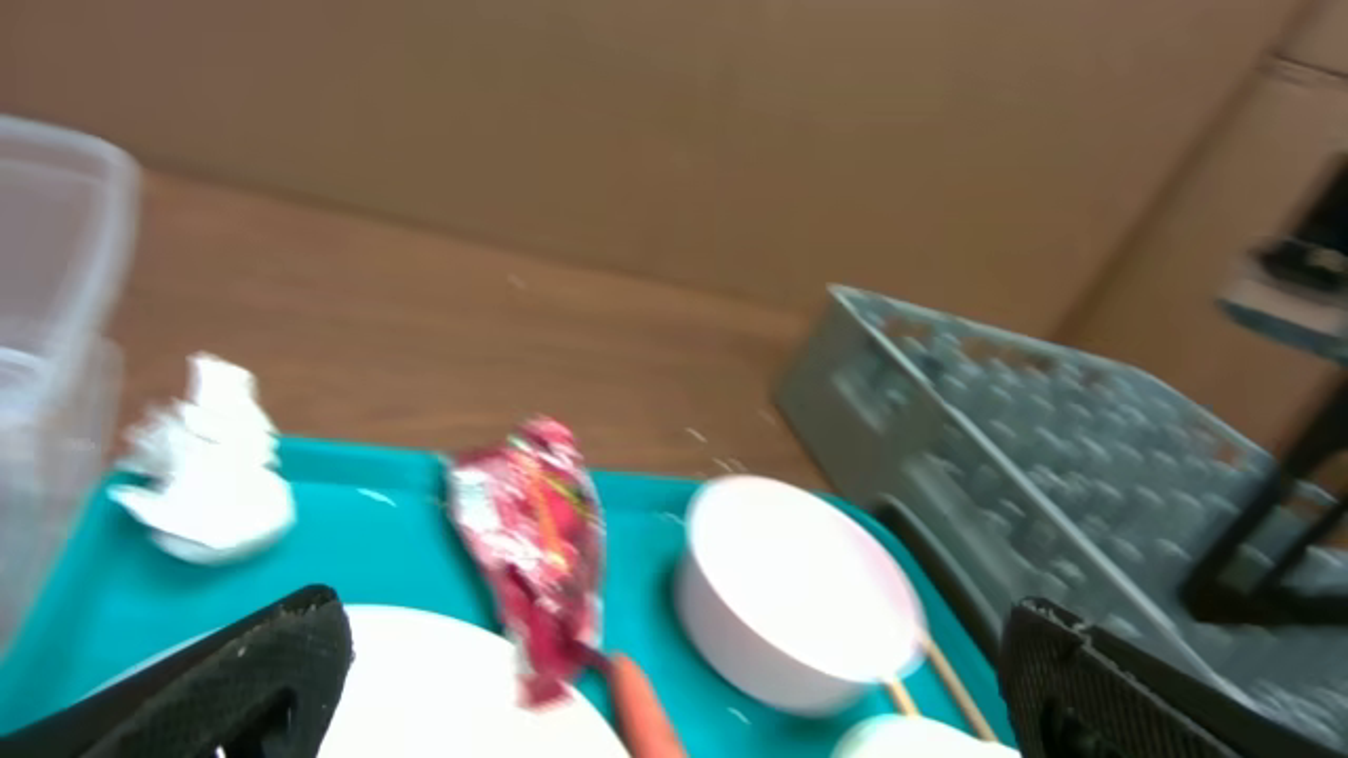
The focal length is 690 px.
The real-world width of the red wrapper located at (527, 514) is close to 6 cm.
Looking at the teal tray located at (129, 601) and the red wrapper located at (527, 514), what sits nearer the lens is the teal tray.
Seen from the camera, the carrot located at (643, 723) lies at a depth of 26 cm.
